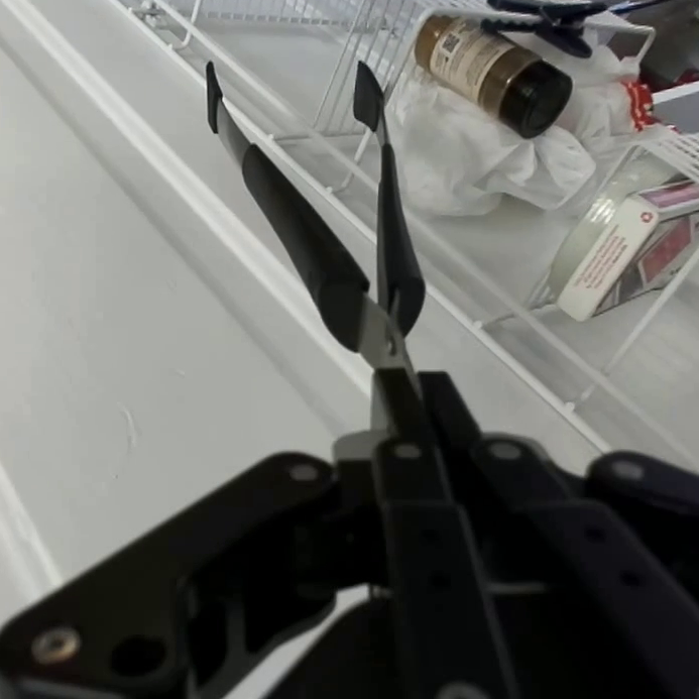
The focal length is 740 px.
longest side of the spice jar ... 10.8 cm
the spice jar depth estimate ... 46.5 cm
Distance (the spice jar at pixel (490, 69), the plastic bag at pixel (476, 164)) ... 5.9 cm
